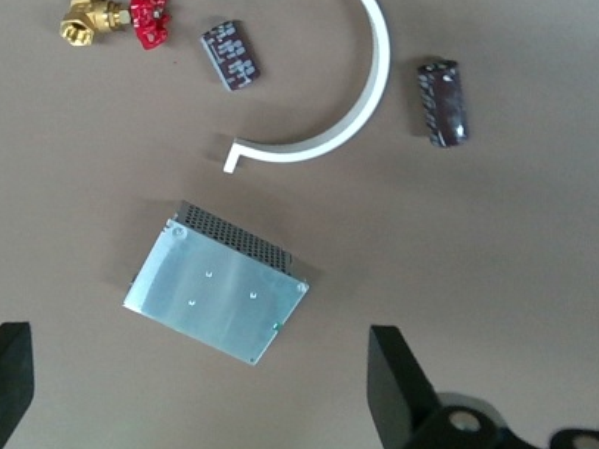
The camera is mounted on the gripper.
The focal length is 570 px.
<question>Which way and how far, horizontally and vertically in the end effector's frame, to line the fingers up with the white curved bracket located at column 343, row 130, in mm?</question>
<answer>In the tool frame, pointing the fingers straight at the white curved bracket located at column 343, row 130 calls for a shift of 93 mm to the right and 45 mm up.</answer>
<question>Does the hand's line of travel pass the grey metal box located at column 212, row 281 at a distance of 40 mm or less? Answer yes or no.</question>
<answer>no</answer>
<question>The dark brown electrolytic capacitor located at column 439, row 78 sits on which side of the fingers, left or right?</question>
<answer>right</answer>
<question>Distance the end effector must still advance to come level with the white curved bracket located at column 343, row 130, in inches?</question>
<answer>The white curved bracket located at column 343, row 130 is 11.1 in ahead.</answer>
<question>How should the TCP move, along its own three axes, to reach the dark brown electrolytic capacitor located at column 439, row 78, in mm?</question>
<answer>The TCP reaches the dark brown electrolytic capacitor located at column 439, row 78 after a tool-frame translation of 160 mm to the right, 85 mm up and 264 mm forward.</answer>
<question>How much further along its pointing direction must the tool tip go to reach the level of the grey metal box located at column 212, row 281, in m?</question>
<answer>I'd say 0.307 m.</answer>
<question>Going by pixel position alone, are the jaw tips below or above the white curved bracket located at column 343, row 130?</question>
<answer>In the picture, the jaw tips are below the white curved bracket located at column 343, row 130.</answer>
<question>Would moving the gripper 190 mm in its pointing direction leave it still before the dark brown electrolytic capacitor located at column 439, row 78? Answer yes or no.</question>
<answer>yes</answer>
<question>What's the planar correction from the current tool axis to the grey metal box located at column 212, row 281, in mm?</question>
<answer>The alignment correction needed for the grey metal box located at column 212, row 281 in the gripper's own frame is 10 mm to the left and 83 mm down.</answer>
